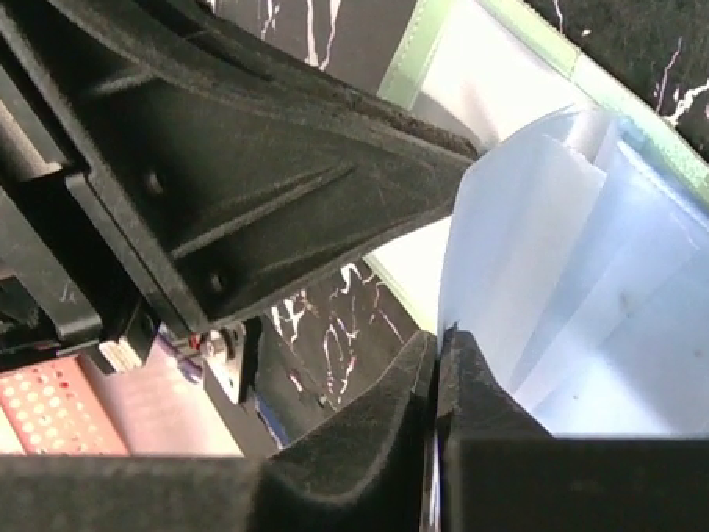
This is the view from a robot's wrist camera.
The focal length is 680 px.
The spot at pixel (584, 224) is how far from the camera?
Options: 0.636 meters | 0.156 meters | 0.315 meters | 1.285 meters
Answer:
0.156 meters
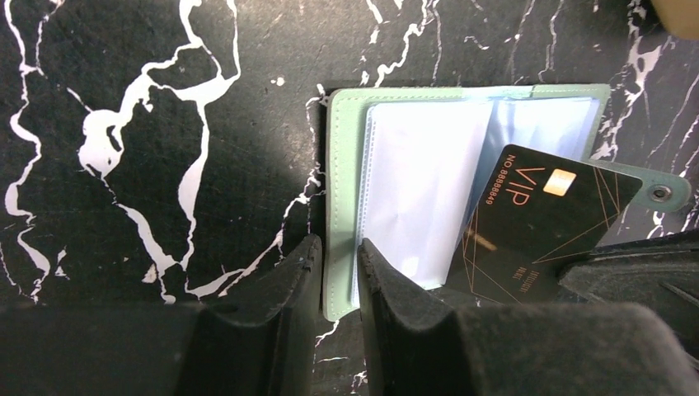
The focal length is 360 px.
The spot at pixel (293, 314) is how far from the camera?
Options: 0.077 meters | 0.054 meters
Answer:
0.077 meters
